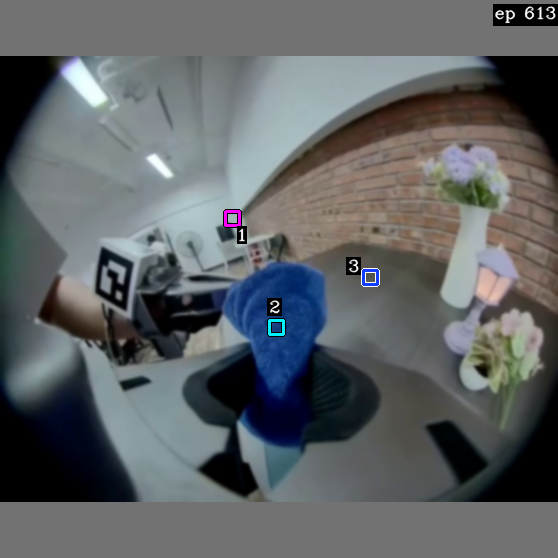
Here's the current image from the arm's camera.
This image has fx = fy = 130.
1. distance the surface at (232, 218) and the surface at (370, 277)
416 centimeters
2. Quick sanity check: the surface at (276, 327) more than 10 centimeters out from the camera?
no
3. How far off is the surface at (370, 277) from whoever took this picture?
38 centimeters
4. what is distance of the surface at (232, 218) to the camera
365 centimeters
